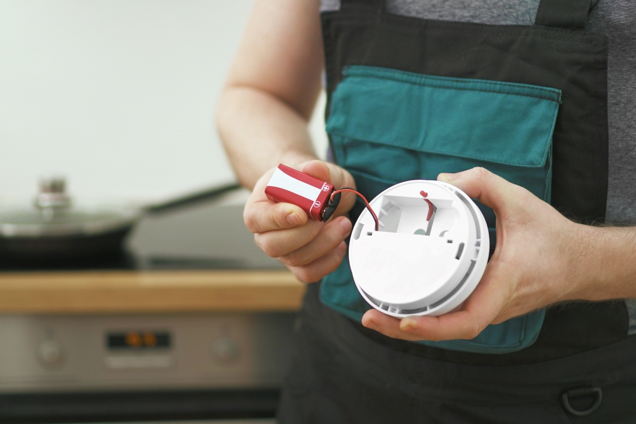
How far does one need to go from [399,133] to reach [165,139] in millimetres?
1069

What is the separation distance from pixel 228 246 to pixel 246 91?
448 millimetres

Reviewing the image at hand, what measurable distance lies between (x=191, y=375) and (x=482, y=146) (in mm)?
716

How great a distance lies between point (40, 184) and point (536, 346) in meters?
0.99

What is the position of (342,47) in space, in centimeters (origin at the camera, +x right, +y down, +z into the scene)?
(3, -19, 61)

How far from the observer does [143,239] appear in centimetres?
119

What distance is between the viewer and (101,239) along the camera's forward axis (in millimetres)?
1016

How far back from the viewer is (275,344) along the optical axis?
3.29 feet

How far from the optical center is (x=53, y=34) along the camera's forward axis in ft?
4.60

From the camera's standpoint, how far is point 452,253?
0.39 m

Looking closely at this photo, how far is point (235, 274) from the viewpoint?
0.98m

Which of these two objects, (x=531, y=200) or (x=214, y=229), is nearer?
(x=531, y=200)

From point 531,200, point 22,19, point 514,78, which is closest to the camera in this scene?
point 531,200

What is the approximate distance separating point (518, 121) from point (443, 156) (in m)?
0.08

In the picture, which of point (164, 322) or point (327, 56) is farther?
point (164, 322)

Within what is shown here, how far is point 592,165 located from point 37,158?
141cm

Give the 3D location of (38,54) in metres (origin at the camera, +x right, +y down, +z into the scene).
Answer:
(-0.74, -0.42, 1.41)

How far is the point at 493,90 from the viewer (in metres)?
0.51

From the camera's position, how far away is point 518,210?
0.41 m

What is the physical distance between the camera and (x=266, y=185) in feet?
1.54

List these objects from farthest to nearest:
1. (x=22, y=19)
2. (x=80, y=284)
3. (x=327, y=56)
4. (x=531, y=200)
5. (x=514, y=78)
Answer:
1. (x=22, y=19)
2. (x=80, y=284)
3. (x=327, y=56)
4. (x=514, y=78)
5. (x=531, y=200)

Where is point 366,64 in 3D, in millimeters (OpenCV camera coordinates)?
(52, -160, 586)

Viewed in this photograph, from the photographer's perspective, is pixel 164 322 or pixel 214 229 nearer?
pixel 164 322
